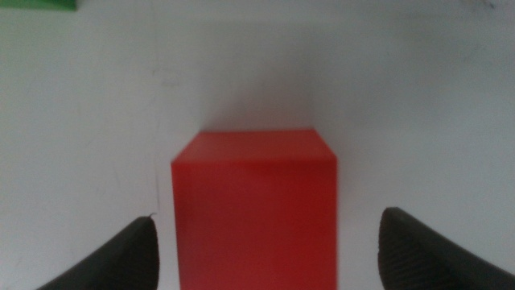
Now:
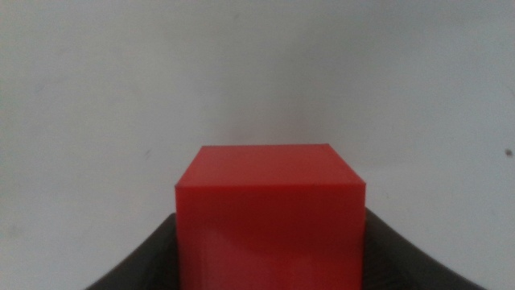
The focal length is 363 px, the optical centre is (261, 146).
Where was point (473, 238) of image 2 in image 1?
out of view
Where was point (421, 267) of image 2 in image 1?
on the gripper
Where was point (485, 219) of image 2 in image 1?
out of view
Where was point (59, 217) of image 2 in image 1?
out of view
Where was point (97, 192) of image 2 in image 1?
out of view
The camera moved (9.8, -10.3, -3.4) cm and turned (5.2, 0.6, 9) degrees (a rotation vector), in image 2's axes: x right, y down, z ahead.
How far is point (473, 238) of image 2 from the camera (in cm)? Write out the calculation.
Match in image 1: out of view, so can't triangulate
Estimated depth ≈ 17.8 cm
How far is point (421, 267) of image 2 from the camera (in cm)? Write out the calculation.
Match in image 1: it moves with the camera, so can't triangulate
Estimated depth ≈ 8.0 cm
